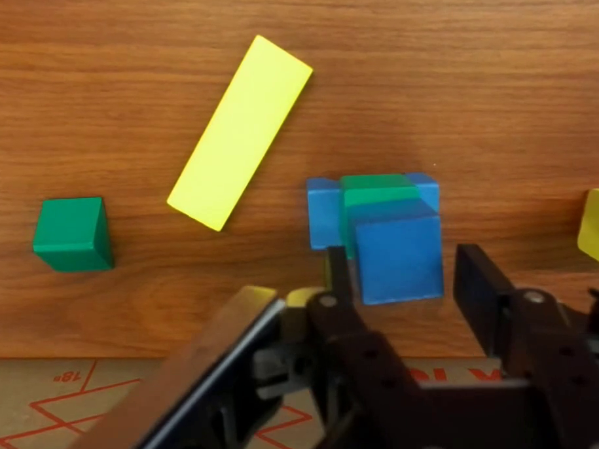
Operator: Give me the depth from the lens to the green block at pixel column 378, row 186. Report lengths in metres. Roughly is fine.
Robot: 0.19
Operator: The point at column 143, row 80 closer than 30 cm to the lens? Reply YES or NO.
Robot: YES.
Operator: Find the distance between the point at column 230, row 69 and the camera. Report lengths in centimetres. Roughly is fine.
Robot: 23
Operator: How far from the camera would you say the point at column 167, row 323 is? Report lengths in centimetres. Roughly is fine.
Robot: 27
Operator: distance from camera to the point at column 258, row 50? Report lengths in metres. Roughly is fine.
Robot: 0.21
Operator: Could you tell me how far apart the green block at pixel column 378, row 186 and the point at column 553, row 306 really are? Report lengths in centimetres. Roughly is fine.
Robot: 8
